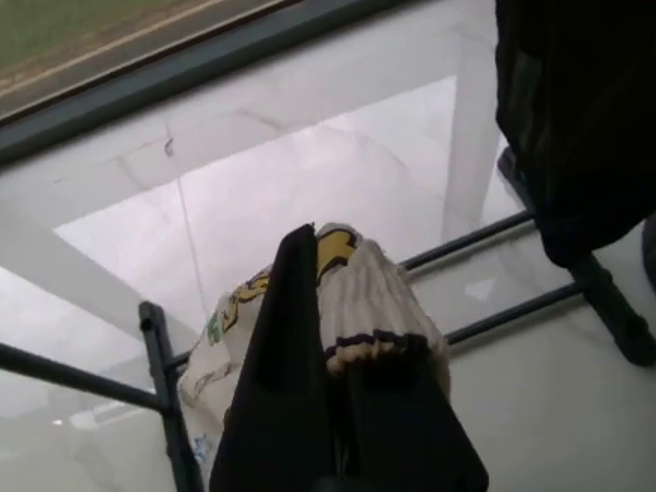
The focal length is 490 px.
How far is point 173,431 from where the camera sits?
74.6cm

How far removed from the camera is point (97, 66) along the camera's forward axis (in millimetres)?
1046

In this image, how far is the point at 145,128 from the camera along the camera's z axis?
1072 millimetres

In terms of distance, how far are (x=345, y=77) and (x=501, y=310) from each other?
57.5cm

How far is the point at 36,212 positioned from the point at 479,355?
3.077 feet

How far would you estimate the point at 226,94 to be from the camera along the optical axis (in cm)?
108.0

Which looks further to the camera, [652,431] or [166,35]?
[166,35]

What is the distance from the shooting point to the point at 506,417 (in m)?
0.736

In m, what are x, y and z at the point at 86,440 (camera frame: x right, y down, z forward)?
(-0.414, 0.333, 0.788)

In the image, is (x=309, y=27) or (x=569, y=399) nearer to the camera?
(x=569, y=399)

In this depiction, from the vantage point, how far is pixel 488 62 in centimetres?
102.7

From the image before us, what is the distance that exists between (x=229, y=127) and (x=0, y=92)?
1.719 feet

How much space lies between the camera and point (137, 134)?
1.067 metres

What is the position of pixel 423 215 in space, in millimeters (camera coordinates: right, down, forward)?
(165, -53, 889)

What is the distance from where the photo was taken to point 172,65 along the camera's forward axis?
1.066m

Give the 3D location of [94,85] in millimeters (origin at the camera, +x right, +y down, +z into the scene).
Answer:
(-540, -373, 1075)

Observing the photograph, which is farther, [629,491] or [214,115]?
[214,115]

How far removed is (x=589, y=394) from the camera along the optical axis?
736 mm

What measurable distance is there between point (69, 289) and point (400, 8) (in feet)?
3.050

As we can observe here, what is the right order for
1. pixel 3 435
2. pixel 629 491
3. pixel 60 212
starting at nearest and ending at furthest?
1. pixel 629 491
2. pixel 3 435
3. pixel 60 212

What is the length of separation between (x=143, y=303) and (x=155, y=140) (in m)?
0.396

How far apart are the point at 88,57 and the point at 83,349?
63.4cm

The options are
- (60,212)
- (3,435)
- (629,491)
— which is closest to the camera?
(629,491)
